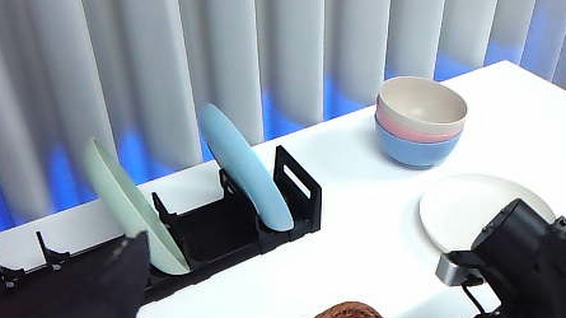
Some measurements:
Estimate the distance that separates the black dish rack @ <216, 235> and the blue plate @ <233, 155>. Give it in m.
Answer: ~0.150m
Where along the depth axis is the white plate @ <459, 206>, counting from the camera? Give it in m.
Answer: The camera is 0.903m from the white plate @ <459, 206>.
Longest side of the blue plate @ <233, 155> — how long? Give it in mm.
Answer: Roughly 194mm.
